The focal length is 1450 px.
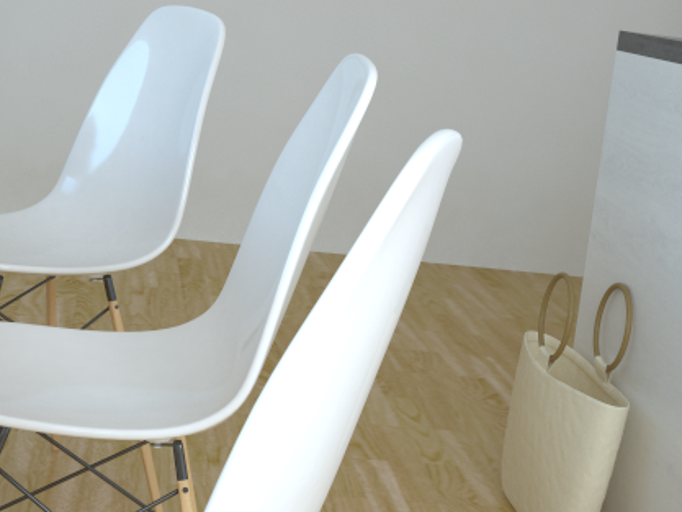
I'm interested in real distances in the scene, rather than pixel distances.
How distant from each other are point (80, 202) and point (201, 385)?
0.95 m

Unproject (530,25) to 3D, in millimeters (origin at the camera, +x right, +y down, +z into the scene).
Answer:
(676, -822, 5118)

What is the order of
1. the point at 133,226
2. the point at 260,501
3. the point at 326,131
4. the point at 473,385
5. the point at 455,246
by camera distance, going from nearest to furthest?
1. the point at 260,501
2. the point at 326,131
3. the point at 133,226
4. the point at 473,385
5. the point at 455,246

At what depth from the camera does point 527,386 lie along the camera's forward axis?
2.78m

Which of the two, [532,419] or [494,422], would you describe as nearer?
[532,419]

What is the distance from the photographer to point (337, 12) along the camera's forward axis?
501 cm

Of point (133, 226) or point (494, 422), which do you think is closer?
point (133, 226)

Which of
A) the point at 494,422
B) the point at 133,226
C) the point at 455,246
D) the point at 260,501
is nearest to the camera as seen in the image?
the point at 260,501

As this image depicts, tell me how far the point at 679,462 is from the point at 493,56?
289 centimetres

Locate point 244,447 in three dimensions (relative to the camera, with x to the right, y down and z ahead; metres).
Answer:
(-0.06, 0.11, 0.84)

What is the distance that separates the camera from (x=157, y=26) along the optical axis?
267 centimetres

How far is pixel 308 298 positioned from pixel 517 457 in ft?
5.59

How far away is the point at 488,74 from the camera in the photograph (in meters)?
5.13

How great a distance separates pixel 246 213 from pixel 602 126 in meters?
1.33

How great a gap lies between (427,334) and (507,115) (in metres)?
1.27

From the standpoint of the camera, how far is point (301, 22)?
5.00 metres

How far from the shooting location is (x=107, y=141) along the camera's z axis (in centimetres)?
270

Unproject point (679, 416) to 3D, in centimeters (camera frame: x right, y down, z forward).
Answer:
(56, 26, 244)

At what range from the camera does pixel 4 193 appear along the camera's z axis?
4.98m

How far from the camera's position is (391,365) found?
381cm

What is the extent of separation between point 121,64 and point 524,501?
1.12 m

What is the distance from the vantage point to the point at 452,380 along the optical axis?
3.75 meters

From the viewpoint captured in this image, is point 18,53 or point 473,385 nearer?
point 473,385
